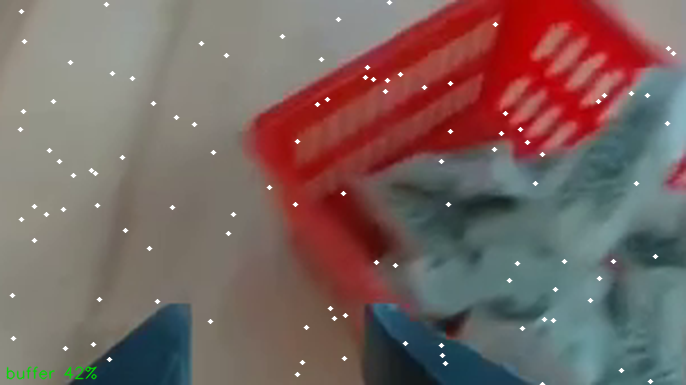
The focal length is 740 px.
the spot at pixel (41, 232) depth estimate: 22.4 centimeters
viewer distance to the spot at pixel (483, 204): 22.5 centimeters
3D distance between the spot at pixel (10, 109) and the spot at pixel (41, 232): 4.9 centimeters
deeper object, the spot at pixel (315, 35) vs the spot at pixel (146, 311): The spot at pixel (315, 35)
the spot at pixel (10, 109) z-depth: 24.2 centimeters
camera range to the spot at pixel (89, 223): 22.8 centimeters
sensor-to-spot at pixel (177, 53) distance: 26.4 centimeters
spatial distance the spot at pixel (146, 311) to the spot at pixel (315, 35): 12.2 centimeters
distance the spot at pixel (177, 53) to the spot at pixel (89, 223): 7.3 centimeters
